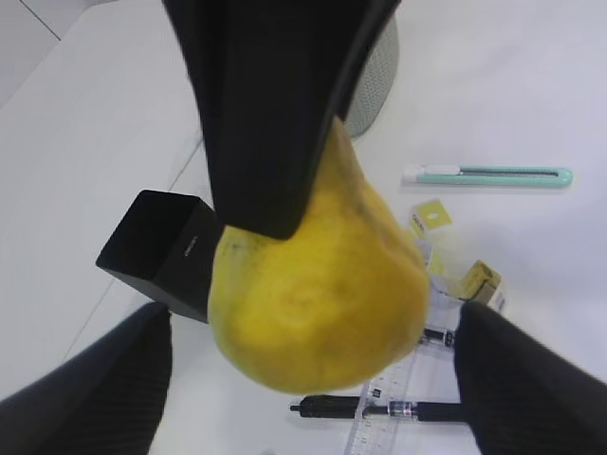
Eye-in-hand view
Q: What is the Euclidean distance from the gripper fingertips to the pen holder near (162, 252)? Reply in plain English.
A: The fingertips are 25.4 cm from the pen holder near (162, 252).
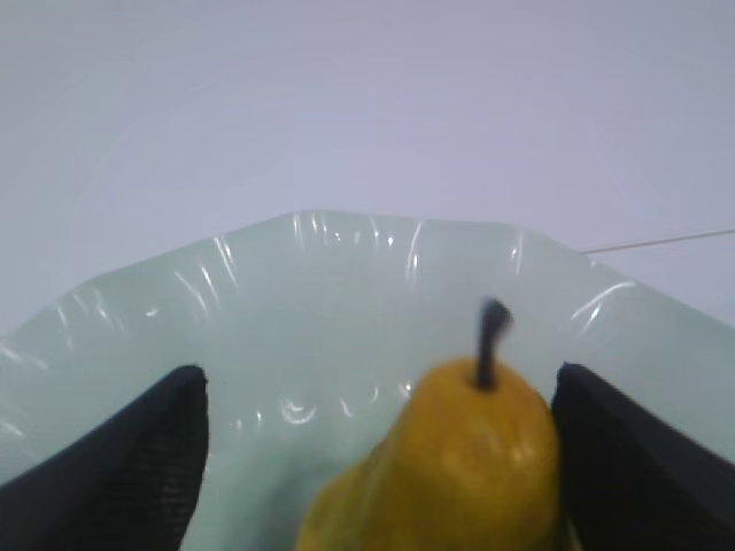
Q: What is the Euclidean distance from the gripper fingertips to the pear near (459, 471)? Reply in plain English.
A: The fingertips are 3.7 cm from the pear near (459, 471).
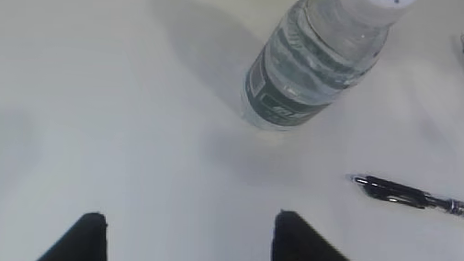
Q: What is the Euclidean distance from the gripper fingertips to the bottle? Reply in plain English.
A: The fingertips are 15.5 cm from the bottle.
